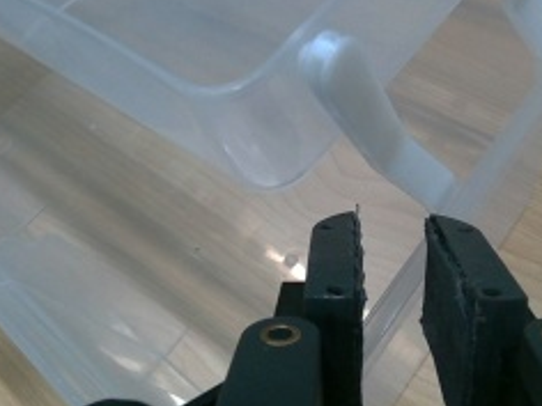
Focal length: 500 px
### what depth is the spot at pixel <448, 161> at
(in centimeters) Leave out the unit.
23.3

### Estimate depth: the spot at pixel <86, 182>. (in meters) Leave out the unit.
0.298

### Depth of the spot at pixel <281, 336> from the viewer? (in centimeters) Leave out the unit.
7.4

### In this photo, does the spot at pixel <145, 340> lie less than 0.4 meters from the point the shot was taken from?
yes

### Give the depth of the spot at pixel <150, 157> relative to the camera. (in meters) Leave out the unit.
0.293

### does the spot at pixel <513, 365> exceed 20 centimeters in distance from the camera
no

